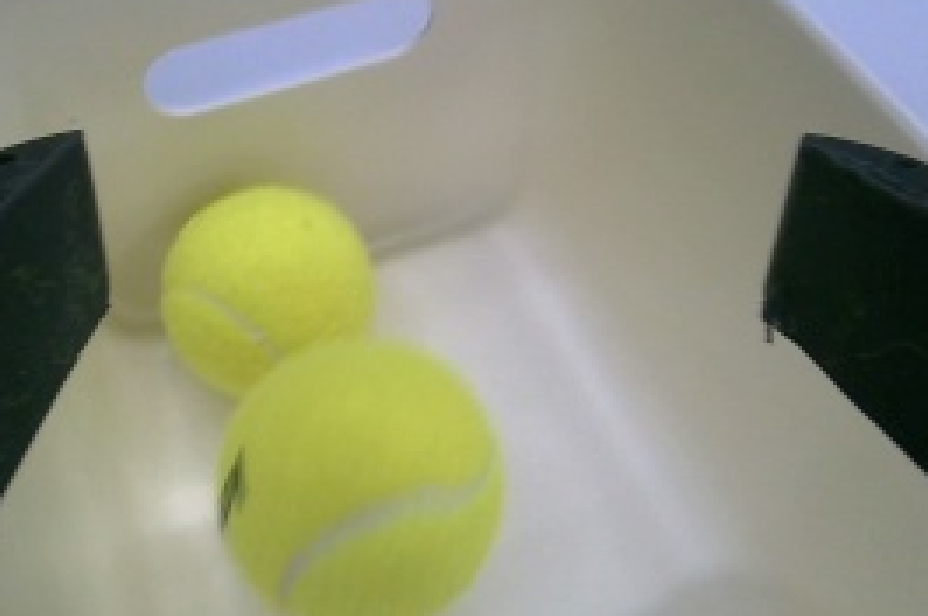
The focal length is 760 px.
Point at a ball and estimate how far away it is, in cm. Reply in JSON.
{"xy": [267, 264], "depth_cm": 23.0}
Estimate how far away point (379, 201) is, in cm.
27.5
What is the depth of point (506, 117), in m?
0.260
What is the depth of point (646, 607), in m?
0.226
